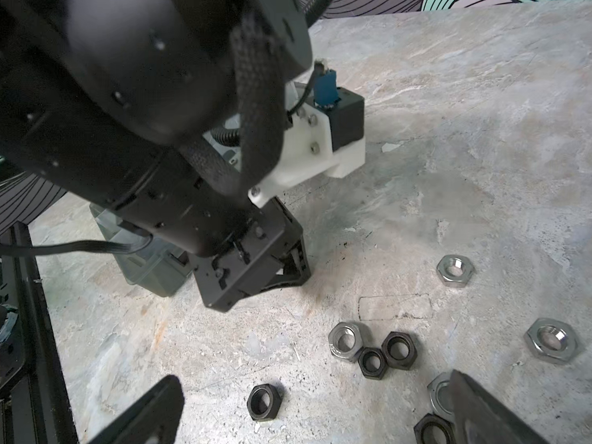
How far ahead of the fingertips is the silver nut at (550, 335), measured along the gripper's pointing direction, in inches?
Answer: Approximately 2.2 in.
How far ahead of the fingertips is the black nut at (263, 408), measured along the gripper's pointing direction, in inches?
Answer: Approximately 2.4 in.
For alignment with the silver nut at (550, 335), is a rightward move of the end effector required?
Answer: yes
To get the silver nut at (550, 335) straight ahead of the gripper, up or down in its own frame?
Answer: Move down.
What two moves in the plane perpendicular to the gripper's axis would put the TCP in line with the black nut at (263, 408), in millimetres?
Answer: Shift 35 mm to the left and 108 mm down.
